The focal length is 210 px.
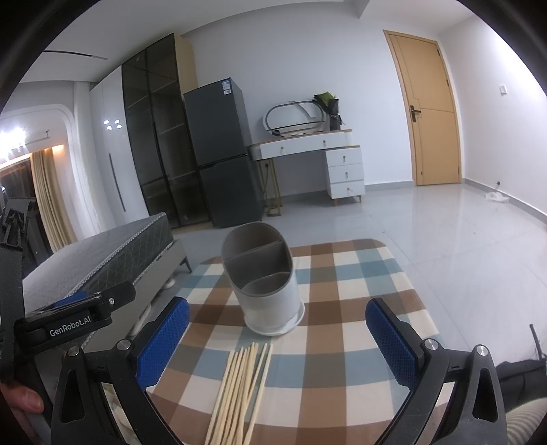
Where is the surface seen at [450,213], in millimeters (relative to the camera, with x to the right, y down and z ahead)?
(1486, -206, 1367)

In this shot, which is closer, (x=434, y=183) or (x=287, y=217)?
(x=287, y=217)

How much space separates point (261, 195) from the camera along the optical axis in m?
2.154

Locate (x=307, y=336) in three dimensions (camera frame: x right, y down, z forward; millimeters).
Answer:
(48, 170, 332)

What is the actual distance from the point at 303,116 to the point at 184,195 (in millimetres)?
1507

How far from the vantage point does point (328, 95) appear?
66.94 inches

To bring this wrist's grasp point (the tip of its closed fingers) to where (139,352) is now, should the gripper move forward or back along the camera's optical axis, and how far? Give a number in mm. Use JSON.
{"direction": "back", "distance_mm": 69}

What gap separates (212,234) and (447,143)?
310.9 centimetres

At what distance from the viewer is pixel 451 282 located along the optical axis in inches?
29.23

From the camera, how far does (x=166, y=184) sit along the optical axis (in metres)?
1.945

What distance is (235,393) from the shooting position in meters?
0.245

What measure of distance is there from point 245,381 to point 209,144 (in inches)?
72.57

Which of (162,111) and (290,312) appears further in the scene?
(162,111)

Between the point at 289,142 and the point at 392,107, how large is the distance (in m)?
1.427

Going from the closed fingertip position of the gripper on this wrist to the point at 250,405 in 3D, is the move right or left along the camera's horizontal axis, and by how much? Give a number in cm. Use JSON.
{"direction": "left", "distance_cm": 4.1}

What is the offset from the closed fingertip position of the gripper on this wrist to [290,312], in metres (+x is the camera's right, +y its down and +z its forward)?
(0.018, 0.089, 0.207)

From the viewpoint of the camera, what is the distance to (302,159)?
222.4 centimetres

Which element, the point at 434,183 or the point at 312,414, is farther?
the point at 434,183

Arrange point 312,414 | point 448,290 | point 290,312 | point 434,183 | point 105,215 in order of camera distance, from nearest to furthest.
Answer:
point 312,414, point 290,312, point 448,290, point 105,215, point 434,183

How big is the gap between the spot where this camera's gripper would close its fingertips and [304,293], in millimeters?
328

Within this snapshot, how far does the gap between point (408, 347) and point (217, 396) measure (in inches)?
11.82

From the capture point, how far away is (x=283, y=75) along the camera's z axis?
5.912 feet

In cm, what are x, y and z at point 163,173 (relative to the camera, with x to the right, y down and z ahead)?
(-121.0, -66.8, 189.6)

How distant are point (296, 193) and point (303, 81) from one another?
1310 millimetres

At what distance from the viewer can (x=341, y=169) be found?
1794 mm

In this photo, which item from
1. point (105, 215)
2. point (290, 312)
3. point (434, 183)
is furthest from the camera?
point (434, 183)

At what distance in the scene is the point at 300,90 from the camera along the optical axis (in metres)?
1.868
